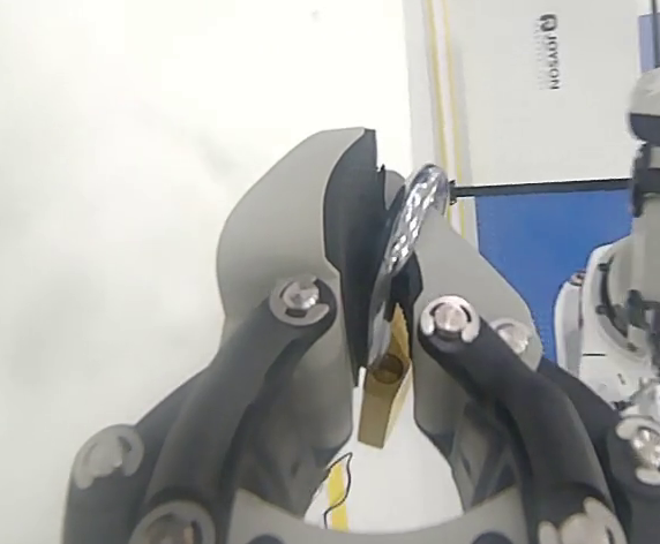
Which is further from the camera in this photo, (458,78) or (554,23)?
(458,78)

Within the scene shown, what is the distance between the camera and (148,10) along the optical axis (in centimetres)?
25.5

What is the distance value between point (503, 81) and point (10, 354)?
3039 millimetres

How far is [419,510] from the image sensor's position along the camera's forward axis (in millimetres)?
2727

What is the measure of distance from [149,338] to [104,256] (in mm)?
49

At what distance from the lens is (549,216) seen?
296.8 cm

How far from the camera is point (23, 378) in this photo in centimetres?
22.2

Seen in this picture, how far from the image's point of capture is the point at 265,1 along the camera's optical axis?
0.341 metres

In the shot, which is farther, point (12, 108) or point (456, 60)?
point (456, 60)

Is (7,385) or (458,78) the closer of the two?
(7,385)

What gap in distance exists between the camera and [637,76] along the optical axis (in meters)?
2.548

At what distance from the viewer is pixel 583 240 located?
115.21 inches

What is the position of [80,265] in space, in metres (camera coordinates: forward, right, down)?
(0.239, -0.101, -0.003)

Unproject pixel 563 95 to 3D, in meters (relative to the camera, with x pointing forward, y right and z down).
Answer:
(2.731, 1.242, -0.931)

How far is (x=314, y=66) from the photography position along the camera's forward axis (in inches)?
16.05

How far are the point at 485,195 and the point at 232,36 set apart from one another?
2964 millimetres

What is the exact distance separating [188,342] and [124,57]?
0.478ft

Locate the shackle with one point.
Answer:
[403, 232]
